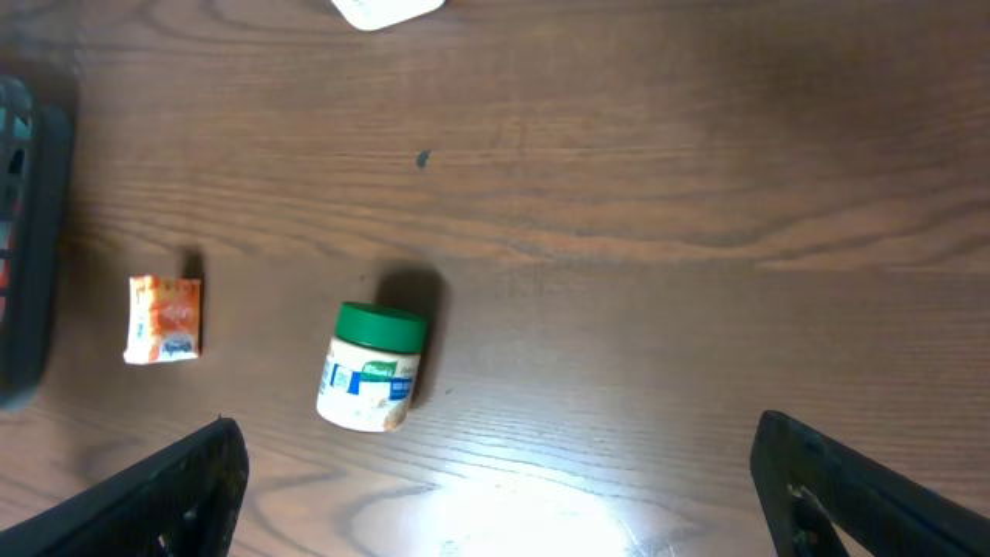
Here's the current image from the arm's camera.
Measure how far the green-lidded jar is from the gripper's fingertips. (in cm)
Roughly 27 cm.
